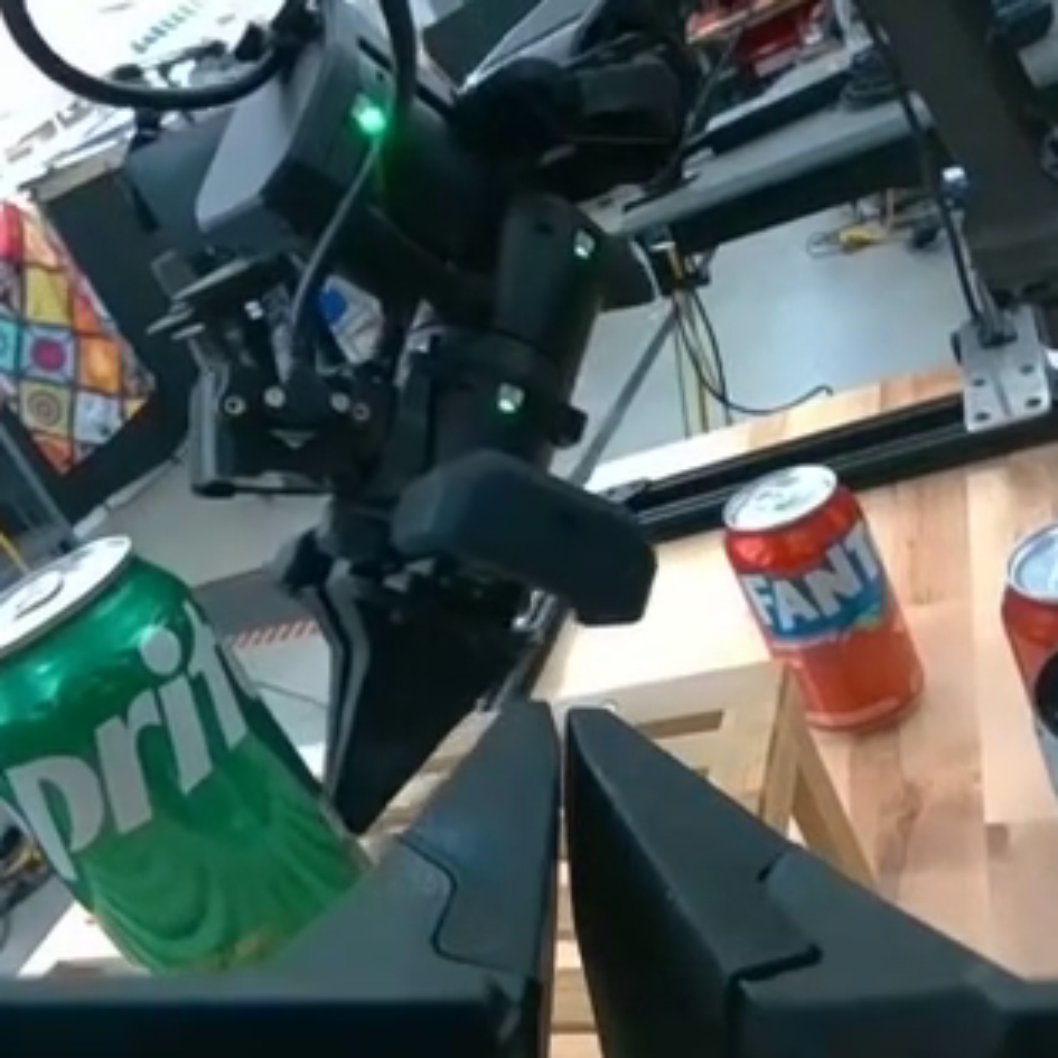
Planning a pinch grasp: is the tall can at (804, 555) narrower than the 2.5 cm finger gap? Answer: no
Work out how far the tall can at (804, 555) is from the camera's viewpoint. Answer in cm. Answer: That's 48.7 cm.
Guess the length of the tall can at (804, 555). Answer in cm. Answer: close to 13.0 cm
